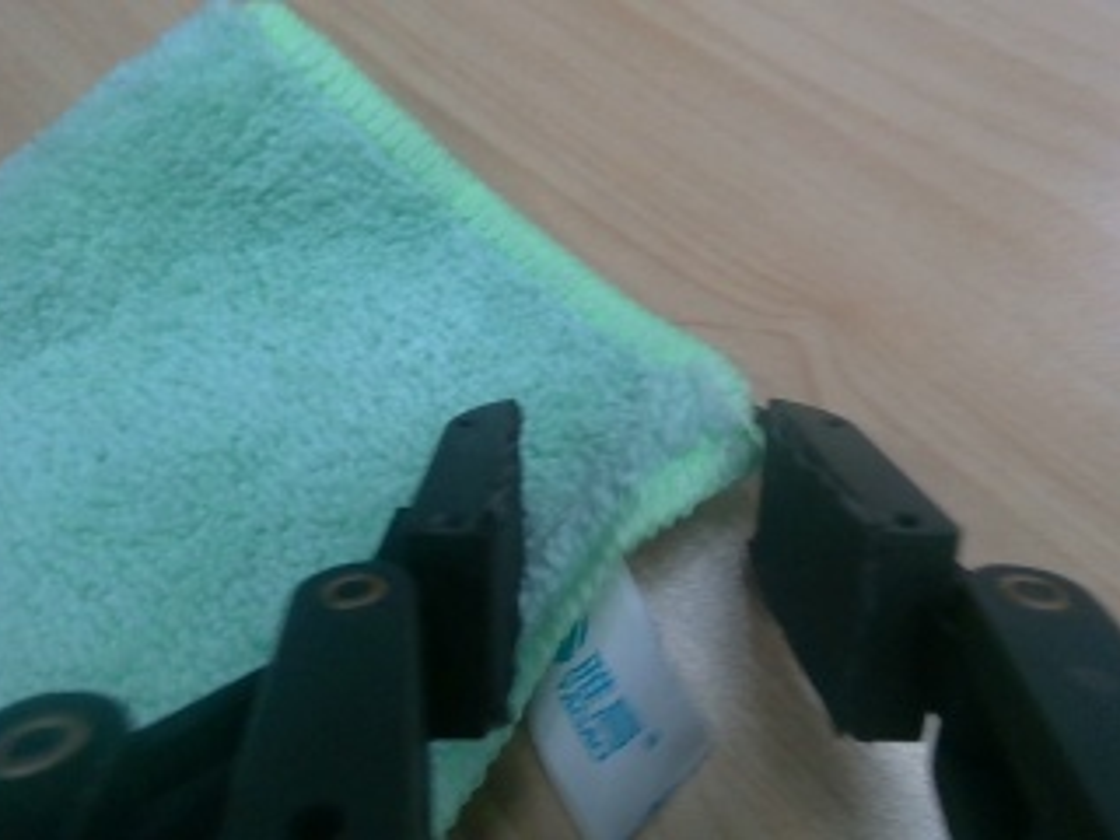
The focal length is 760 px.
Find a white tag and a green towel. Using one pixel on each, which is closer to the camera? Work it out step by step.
White tag: pixel (617, 719), depth ~ 8.6 cm
Green towel: pixel (166, 351), depth ~ 10.8 cm
Comparison: 8.6 < 10.8
Closer to the camera: white tag
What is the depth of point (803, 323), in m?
0.125
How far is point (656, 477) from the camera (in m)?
0.093
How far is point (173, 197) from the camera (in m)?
0.118
